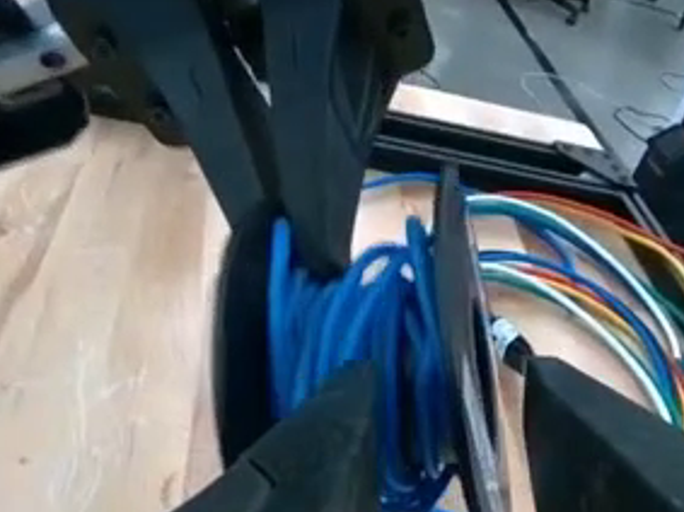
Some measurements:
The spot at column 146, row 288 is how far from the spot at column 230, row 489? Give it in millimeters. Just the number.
368
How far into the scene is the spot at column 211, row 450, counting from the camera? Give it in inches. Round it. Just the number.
14
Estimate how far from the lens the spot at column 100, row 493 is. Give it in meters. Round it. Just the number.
0.32
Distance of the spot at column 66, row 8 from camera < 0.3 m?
yes
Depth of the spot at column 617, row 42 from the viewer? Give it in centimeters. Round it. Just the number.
387
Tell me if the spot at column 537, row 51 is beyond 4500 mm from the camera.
no
